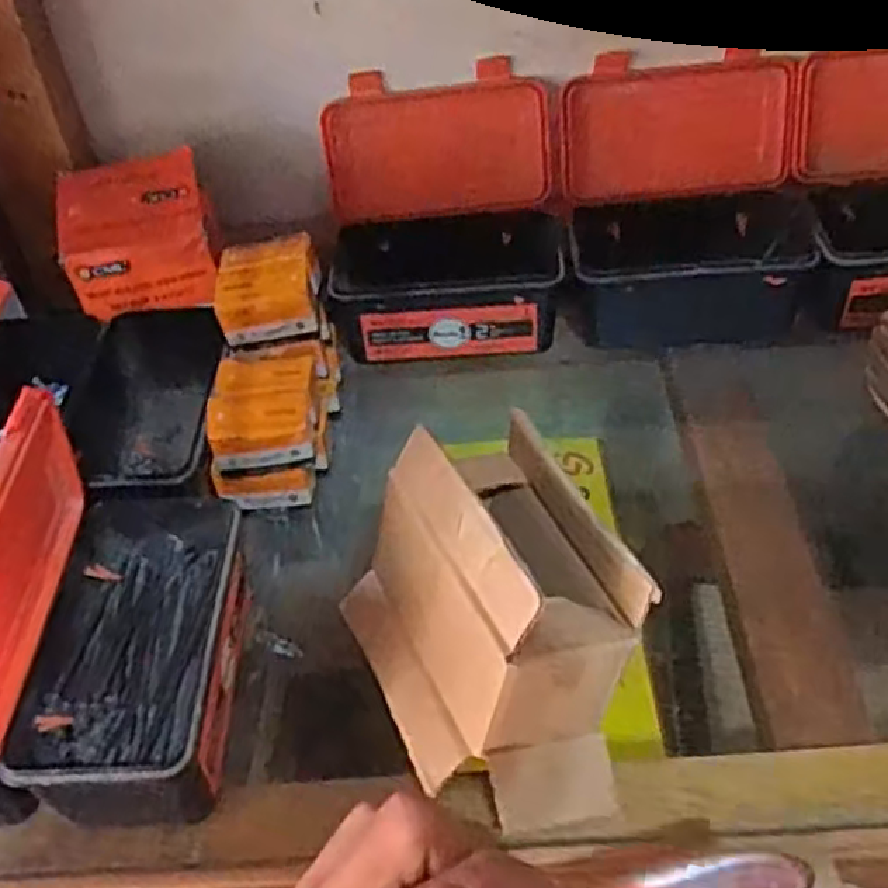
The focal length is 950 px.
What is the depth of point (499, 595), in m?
0.359
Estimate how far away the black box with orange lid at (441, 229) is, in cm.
59.7
